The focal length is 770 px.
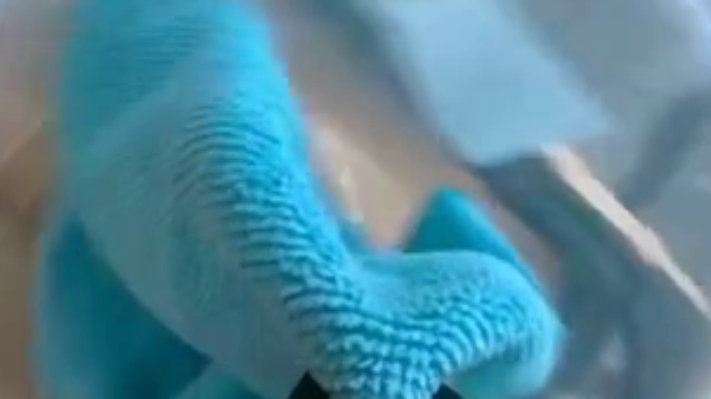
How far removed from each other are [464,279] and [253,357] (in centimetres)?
3.3

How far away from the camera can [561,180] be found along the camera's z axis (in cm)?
34.8

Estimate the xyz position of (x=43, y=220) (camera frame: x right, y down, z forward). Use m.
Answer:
(-0.106, 0.007, 0.254)

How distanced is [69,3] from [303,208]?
0.638 ft

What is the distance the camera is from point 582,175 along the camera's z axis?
353 mm

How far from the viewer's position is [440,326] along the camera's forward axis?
9.6 centimetres

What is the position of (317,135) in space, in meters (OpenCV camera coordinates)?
(-0.015, -0.024, 0.301)

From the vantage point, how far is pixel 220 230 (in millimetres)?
111

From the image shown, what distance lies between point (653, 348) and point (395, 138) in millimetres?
161

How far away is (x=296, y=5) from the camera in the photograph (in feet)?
0.987

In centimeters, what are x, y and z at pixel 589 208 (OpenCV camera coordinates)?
(10.4, 0.5, 35.3)

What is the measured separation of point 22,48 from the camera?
25.6 centimetres

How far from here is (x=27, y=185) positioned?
0.253m

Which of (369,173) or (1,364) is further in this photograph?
(369,173)

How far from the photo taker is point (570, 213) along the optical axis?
34.9 cm

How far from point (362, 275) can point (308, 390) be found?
0.69 inches

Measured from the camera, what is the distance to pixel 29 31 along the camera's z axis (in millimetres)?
258

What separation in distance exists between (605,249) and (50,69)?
246 millimetres

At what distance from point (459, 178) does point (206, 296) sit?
0.218m
